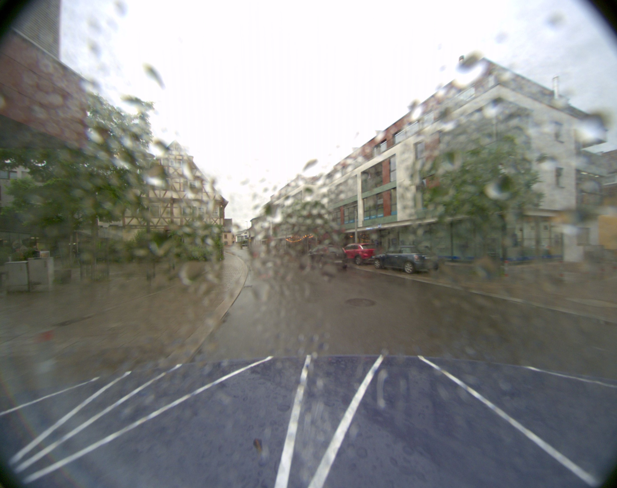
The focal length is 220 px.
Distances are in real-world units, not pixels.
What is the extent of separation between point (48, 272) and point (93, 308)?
3.21 m

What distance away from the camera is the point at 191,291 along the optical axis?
7927mm

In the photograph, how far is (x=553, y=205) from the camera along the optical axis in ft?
44.6

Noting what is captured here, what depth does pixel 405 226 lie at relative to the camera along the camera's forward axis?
18.5 meters

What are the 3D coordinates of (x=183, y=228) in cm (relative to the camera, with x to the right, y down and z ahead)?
(-1445, -203, 2476)

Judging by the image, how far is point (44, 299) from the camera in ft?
22.4

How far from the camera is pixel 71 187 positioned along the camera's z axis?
7.82m

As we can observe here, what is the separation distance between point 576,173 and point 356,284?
64.3 ft

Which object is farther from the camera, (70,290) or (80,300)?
(70,290)

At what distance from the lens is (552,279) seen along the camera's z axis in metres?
8.55

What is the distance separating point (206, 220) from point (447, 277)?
80.6 feet

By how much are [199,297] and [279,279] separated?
3.93 m

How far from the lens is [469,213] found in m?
10.5

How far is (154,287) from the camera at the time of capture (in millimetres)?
8647

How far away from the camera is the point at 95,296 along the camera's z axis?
7043 mm

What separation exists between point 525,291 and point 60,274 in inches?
675

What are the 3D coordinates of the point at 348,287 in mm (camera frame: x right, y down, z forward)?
(1418, 1514, 7963)

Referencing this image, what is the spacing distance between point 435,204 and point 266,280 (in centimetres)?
861

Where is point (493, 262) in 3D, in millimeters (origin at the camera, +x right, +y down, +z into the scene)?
(8717, 748, 10291)

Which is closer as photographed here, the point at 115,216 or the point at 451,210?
the point at 451,210

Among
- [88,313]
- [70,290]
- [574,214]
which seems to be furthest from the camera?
[574,214]

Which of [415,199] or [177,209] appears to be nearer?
[415,199]

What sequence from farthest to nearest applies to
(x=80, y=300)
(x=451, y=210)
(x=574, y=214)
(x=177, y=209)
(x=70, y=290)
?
(x=177, y=209) > (x=574, y=214) > (x=451, y=210) > (x=70, y=290) > (x=80, y=300)
